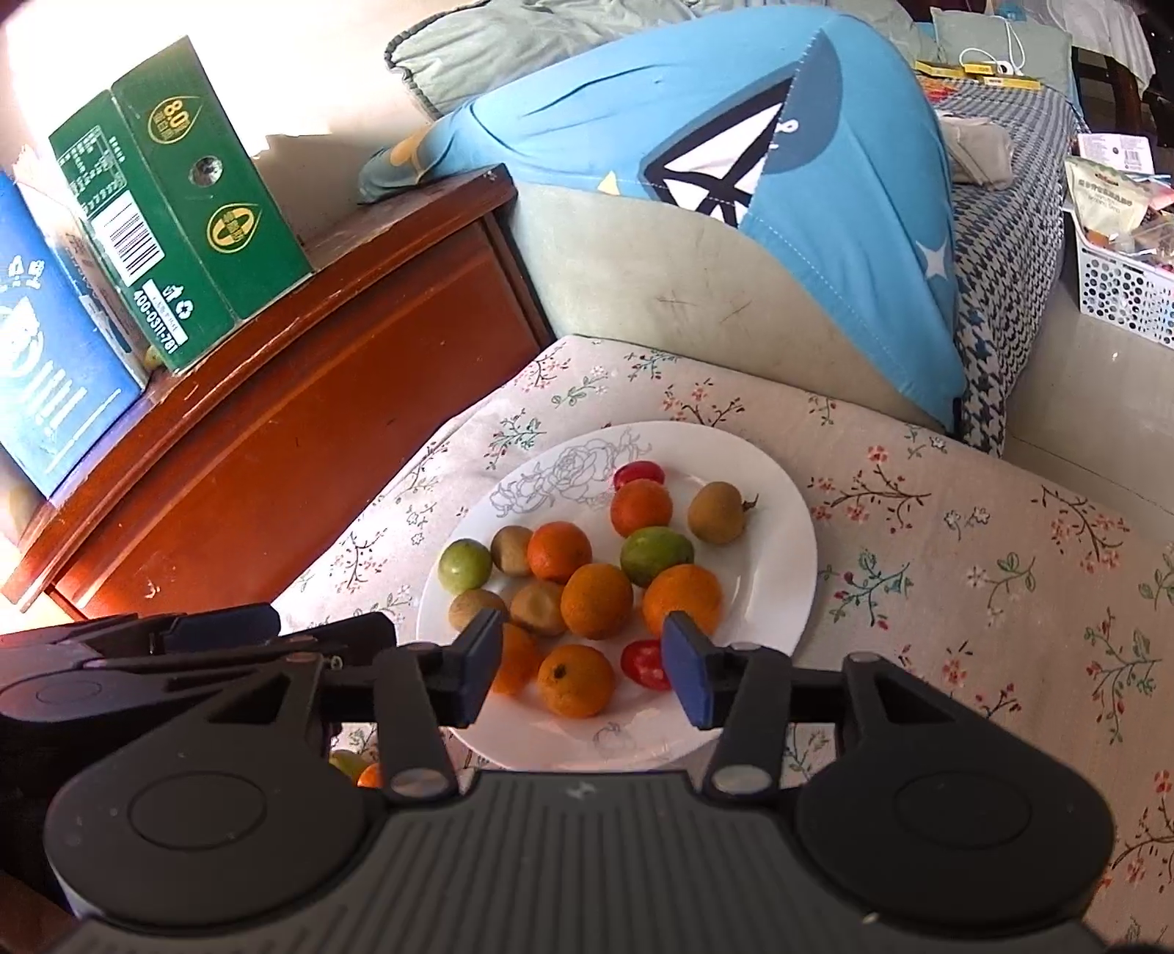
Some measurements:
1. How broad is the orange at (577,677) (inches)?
approximately 1.2 in
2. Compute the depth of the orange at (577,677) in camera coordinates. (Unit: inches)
approximately 8.2 in
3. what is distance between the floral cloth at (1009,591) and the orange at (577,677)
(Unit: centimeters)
approximately 18.9 cm
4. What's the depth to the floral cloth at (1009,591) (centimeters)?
approximately 17.6 cm
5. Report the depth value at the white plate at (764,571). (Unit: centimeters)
approximately 22.8 cm
